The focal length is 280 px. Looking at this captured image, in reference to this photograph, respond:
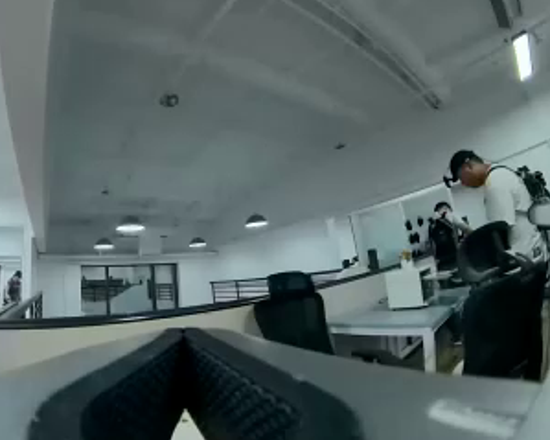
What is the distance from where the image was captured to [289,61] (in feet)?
10.719

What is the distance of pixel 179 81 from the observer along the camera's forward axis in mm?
3057

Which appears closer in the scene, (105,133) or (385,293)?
(385,293)

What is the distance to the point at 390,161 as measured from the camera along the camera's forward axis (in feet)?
18.569

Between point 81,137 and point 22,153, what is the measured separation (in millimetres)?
2250

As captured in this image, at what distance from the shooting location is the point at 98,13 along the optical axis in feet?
5.892

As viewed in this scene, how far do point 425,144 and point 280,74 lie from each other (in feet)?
10.918

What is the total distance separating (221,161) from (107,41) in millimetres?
3326

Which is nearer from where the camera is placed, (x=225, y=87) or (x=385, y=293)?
(x=385, y=293)

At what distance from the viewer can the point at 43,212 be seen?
2.888 m

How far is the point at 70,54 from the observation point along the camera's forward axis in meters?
2.054

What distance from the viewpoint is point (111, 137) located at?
3.587m

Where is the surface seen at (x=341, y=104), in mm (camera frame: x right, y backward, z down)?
(1147, -4492, -1847)

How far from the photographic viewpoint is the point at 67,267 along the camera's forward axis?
224.47 inches

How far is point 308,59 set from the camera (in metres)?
3.309

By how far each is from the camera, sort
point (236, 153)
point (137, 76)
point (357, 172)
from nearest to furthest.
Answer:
1. point (137, 76)
2. point (236, 153)
3. point (357, 172)

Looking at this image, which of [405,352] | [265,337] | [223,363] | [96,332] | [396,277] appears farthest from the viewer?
[405,352]

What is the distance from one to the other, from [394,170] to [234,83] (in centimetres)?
374.4

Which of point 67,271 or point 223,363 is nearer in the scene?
point 223,363

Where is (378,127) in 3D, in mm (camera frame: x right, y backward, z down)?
(2136, -5632, -1788)

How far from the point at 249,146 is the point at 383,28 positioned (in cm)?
299.1

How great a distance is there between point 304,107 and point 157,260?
18.267 ft

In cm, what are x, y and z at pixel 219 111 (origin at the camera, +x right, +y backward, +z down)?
(-75.0, -386.3, -160.2)
